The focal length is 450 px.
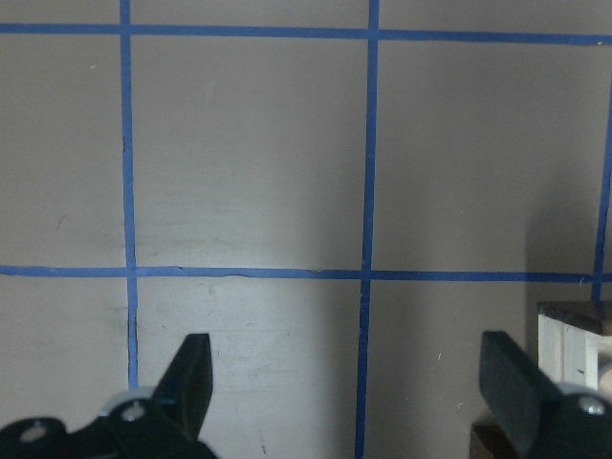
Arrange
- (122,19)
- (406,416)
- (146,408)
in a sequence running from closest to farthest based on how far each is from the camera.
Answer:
(146,408)
(122,19)
(406,416)

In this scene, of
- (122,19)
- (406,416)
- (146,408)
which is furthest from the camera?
(406,416)

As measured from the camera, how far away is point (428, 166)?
445mm

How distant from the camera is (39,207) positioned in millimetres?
445

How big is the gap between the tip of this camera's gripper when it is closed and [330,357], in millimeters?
320

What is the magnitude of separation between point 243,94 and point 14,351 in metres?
0.354

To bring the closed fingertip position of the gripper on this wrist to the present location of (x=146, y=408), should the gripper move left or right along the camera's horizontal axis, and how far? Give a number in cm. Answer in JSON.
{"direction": "left", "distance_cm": 4.7}

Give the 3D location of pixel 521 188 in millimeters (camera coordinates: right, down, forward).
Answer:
(208, -40, 448)

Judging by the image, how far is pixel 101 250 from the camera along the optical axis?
451 millimetres

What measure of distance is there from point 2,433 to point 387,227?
1.277 feet

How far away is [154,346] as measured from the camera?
0.462 meters

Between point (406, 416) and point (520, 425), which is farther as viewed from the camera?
point (406, 416)

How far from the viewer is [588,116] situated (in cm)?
44.1

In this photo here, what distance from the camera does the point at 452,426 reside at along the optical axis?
1.556 feet

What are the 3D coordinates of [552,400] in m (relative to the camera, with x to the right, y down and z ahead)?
(0.055, 0.040, 0.103)

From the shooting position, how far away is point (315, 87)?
0.436 metres

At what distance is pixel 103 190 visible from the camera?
444 mm

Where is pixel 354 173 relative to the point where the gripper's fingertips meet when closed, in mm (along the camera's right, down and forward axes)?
(29, -93, 286)

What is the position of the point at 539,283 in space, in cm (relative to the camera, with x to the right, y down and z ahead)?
(23.2, 5.7, 45.9)

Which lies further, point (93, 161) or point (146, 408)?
point (93, 161)

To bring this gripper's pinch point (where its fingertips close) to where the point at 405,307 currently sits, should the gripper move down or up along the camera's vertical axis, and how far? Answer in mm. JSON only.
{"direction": "down", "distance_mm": 43}

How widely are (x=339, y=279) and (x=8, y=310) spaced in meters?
0.341

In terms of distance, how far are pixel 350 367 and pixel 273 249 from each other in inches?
5.82

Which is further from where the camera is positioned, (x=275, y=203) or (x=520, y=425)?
(x=275, y=203)

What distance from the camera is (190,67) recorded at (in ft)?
1.421

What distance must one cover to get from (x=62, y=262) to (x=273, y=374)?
0.796 ft

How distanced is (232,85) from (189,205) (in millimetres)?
125
